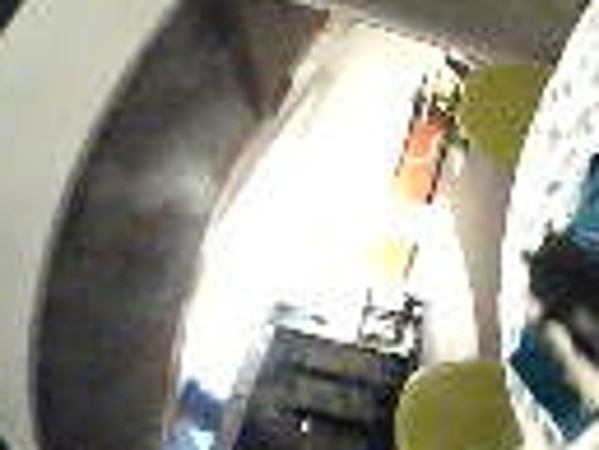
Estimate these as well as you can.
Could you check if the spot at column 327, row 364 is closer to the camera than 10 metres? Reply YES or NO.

YES.

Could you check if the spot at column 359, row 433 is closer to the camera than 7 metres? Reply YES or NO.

YES.

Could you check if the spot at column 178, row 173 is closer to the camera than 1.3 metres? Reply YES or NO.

NO.

